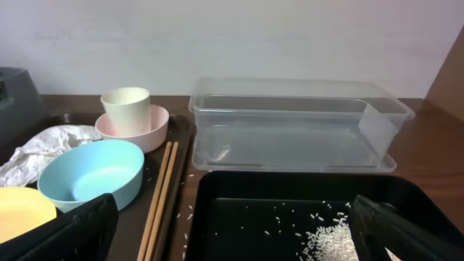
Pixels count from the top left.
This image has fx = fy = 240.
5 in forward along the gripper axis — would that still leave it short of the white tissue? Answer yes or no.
yes
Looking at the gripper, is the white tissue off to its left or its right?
left
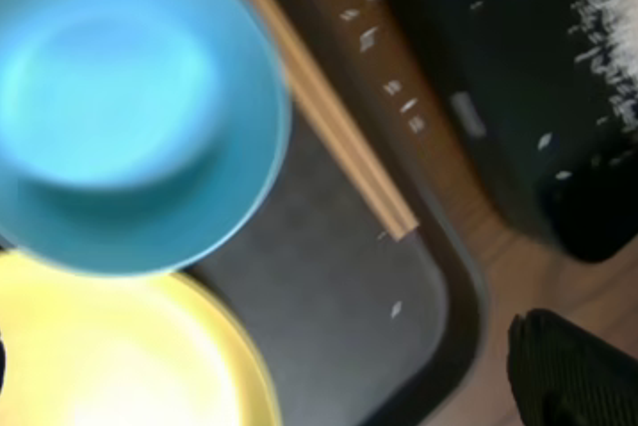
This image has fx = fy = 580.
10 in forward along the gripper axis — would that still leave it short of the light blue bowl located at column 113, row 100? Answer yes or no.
no
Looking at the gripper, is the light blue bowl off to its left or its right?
left
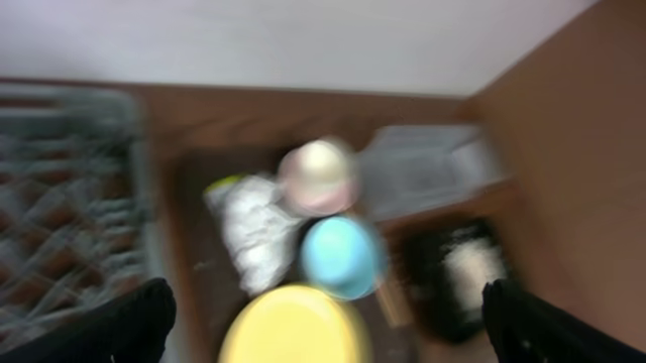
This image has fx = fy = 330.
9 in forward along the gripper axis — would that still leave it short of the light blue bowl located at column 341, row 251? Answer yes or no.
yes
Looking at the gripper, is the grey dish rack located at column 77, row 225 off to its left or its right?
left
